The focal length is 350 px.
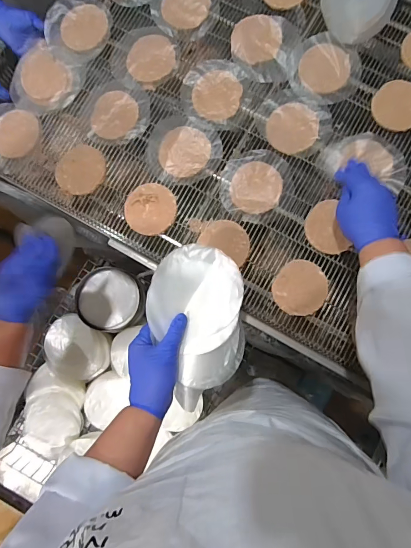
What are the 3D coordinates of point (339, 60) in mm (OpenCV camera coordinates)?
(227, -363, 588)

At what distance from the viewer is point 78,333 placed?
0.802 metres

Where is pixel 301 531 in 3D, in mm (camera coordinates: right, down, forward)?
(51, 138, 187)

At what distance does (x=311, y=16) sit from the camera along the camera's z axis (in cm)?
60.3

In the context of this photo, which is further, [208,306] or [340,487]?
[208,306]

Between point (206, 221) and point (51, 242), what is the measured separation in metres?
0.250

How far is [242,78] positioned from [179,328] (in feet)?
1.441

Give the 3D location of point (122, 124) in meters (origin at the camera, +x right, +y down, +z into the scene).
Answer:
(-0.141, -0.254, 0.586)

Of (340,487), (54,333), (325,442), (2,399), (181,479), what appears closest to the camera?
(340,487)

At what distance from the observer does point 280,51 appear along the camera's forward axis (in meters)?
0.601

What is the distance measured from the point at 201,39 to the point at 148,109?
0.162 metres

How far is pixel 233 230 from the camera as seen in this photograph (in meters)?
0.554

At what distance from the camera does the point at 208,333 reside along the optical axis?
45.9cm

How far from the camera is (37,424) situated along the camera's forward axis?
82.1 centimetres

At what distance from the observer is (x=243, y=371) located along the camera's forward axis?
1.345 m

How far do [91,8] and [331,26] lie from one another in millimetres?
422

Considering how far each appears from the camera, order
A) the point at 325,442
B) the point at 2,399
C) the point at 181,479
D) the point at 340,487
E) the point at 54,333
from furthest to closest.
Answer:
1. the point at 54,333
2. the point at 2,399
3. the point at 325,442
4. the point at 181,479
5. the point at 340,487

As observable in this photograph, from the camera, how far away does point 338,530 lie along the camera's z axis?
186 millimetres

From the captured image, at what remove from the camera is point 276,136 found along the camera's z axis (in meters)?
0.579

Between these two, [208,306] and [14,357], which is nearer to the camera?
[208,306]

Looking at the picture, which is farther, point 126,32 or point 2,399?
point 126,32

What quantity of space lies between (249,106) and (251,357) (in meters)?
1.026

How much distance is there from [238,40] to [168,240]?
36.9 cm
